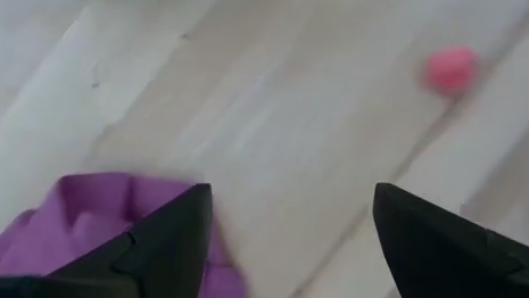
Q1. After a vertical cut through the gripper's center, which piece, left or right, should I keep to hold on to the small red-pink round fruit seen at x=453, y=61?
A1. Right.

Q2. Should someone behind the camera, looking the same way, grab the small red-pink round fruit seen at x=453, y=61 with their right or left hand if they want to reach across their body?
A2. Left.

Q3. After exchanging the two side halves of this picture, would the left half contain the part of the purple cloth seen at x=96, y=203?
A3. No.

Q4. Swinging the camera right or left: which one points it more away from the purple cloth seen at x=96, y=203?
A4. Right.

